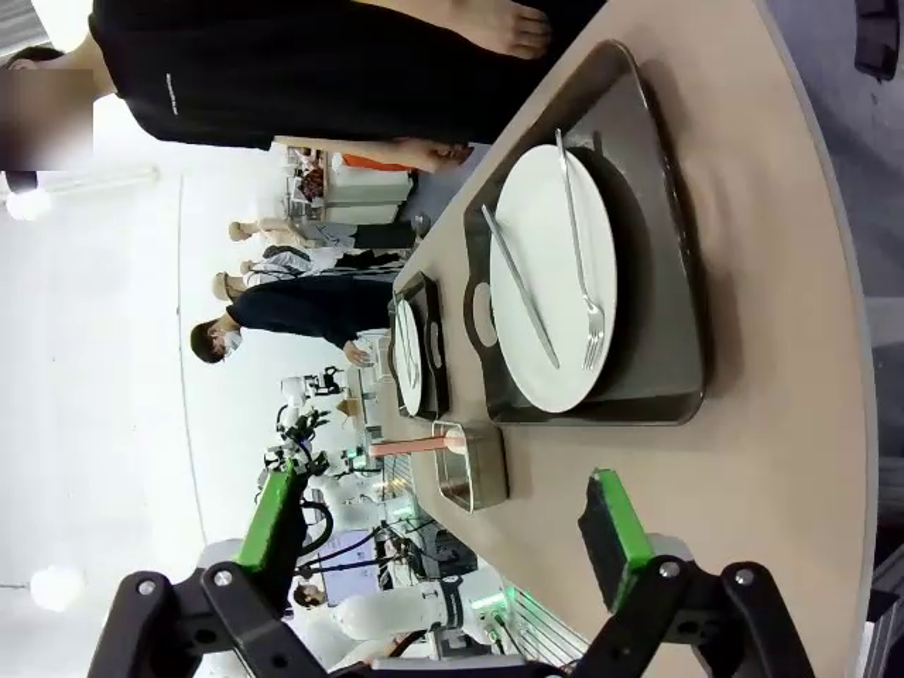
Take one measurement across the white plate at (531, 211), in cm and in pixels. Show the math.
Physical size: about 25.4 cm
Edges: (553, 147), (553, 411)
Size in pixels = 411 - 147 = 264 px
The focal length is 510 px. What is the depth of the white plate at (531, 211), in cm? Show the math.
Depth = focal length * physical size / size in pixels = 510 * 25.4 / 264 = 49.1 cm
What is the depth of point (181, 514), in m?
4.066
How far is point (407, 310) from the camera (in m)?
1.108
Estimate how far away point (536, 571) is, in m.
0.611
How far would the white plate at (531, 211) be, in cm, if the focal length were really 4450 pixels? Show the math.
Depth = focal length * physical size / size in pixels = 4450 * 25.4 / 264 = 428.1 cm
